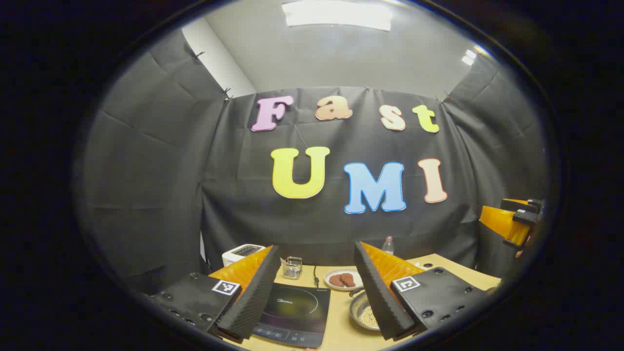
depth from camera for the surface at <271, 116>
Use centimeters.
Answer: Around 104.2 cm.
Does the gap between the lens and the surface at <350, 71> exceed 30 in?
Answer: yes
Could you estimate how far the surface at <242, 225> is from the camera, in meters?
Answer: The camera is 0.849 m from the surface at <242, 225>.
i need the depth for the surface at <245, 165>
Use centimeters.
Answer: Roughly 93.4 cm from the viewpoint.
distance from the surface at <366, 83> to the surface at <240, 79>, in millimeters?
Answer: Roughly 2138 mm.
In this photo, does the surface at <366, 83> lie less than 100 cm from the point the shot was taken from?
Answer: no
